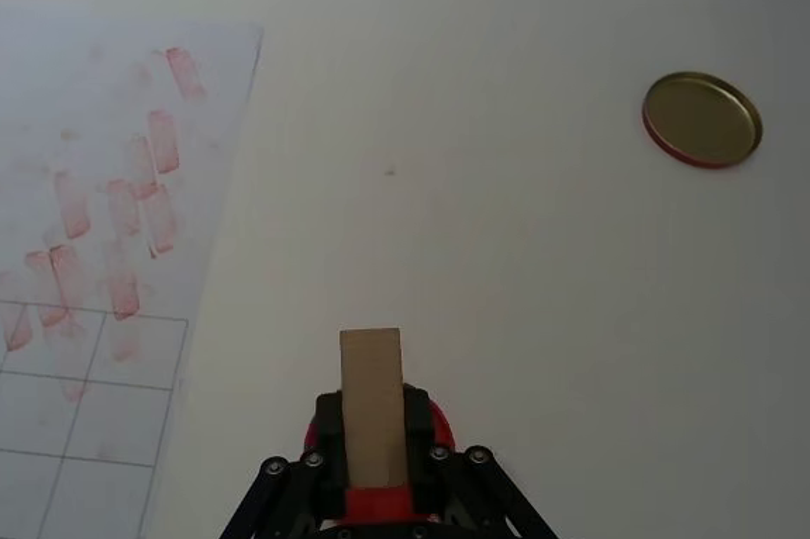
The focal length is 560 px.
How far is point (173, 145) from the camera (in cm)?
30.1
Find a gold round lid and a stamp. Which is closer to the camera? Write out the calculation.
Gold round lid: at (700, 118), depth ≈ 31.5 cm
Stamp: at (374, 401), depth ≈ 16.3 cm
Compare the depths: 16.3 < 31.5
Answer: stamp
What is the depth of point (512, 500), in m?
0.138
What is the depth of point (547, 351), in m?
0.262
